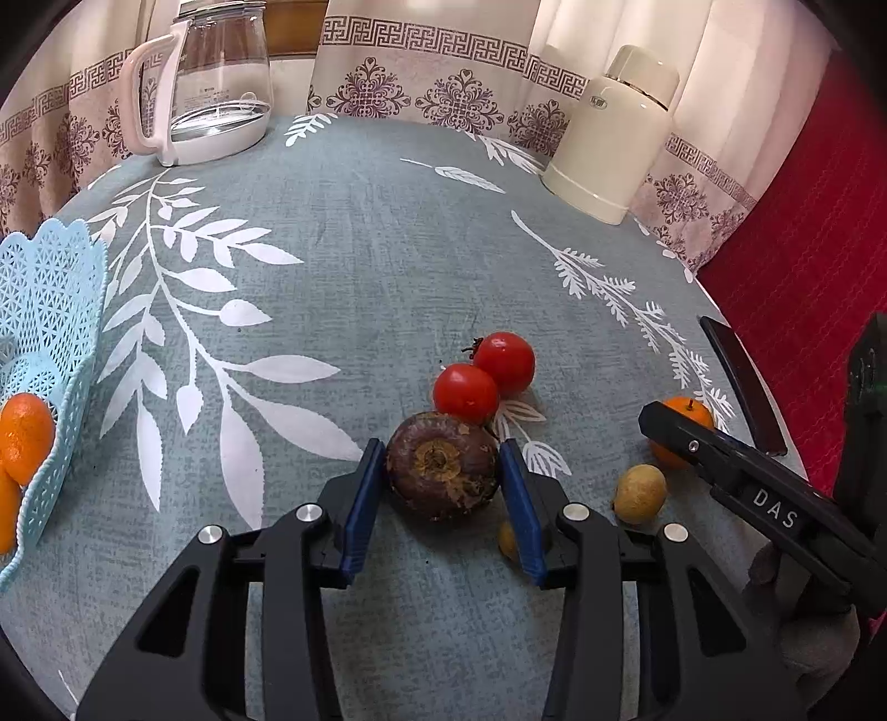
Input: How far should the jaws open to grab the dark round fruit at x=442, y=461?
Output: ~37 mm.
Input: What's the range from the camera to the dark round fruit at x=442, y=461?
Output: ~109 mm.
